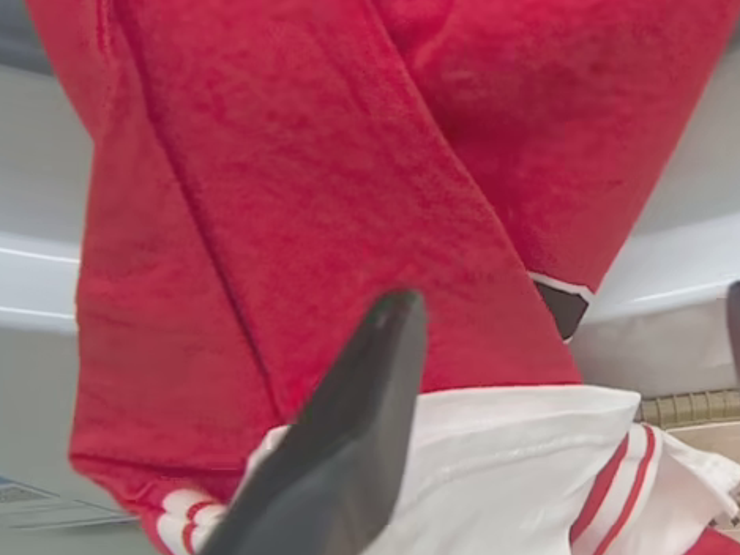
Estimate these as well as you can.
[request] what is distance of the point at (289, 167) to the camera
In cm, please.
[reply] 15.0
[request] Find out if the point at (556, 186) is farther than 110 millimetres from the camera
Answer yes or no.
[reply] yes
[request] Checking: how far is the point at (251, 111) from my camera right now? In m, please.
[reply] 0.144
